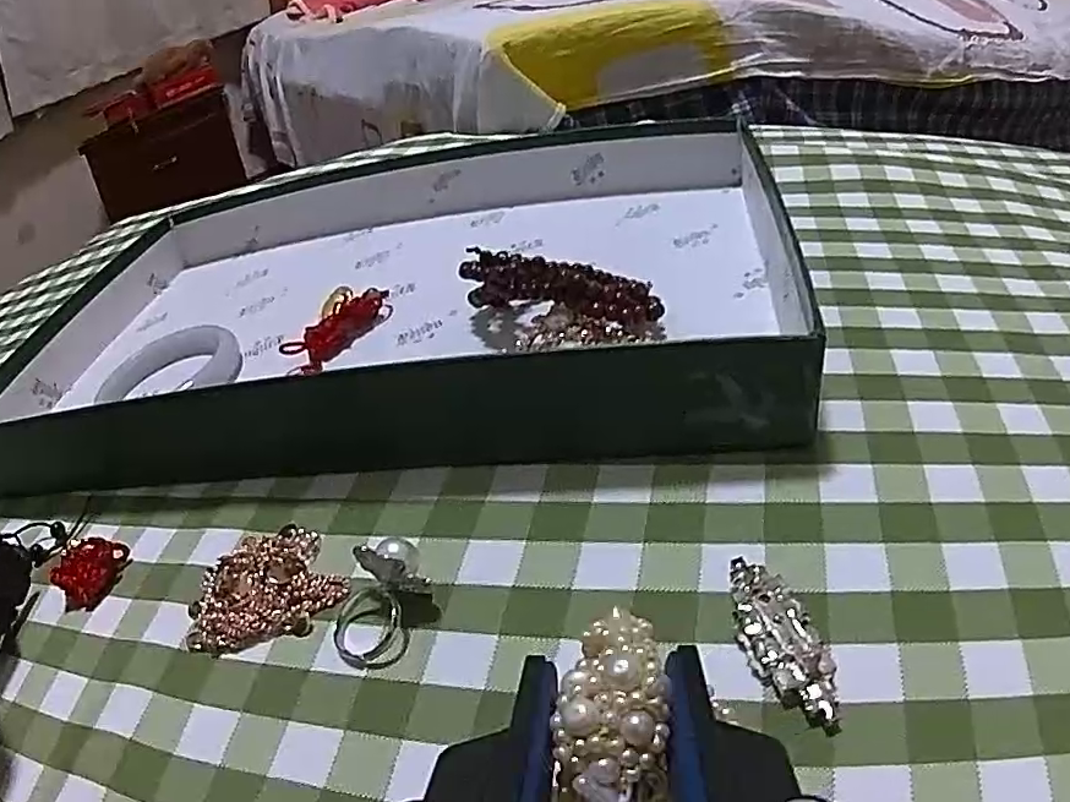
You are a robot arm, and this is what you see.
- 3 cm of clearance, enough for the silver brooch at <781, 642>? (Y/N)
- Y
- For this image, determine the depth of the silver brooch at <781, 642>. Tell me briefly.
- The silver brooch at <781, 642> lies at roughly 14.2 cm from the camera.
